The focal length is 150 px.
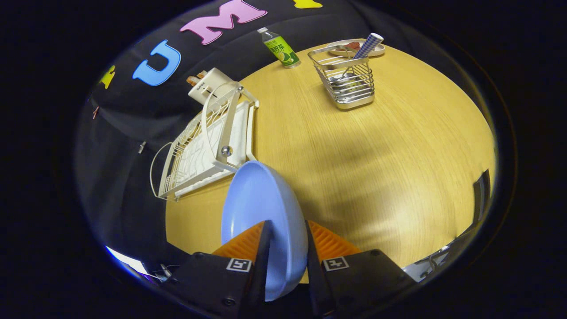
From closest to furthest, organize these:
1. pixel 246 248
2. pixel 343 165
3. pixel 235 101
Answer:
1. pixel 246 248
2. pixel 343 165
3. pixel 235 101

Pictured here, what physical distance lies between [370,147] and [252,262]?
0.654 feet

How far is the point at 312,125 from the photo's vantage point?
0.244m

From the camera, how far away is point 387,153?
16.1cm

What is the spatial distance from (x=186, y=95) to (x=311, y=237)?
91.7cm

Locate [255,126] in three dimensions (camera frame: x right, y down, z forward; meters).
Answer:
(-0.075, -0.103, 0.325)

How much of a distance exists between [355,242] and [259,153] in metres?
0.239

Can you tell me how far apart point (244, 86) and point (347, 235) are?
619mm

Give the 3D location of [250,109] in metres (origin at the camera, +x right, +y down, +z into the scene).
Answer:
(-0.093, -0.161, 0.334)

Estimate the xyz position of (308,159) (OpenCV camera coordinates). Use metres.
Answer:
(0.033, -0.010, 0.221)

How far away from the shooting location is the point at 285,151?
25.0cm

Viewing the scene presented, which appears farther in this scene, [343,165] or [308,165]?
[308,165]

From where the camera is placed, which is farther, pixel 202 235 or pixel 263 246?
pixel 202 235

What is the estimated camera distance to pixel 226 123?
0.748 feet

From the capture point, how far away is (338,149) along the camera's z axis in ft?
0.663

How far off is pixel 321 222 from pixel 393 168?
0.125m

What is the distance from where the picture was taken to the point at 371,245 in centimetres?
12.6

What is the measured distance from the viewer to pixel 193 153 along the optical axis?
0.433 m

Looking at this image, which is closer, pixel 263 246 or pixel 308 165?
pixel 263 246

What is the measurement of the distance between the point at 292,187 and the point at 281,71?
17.62 inches

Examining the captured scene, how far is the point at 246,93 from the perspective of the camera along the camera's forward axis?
318 millimetres

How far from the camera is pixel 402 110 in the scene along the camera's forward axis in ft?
0.533

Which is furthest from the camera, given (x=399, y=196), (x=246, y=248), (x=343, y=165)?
(x=343, y=165)
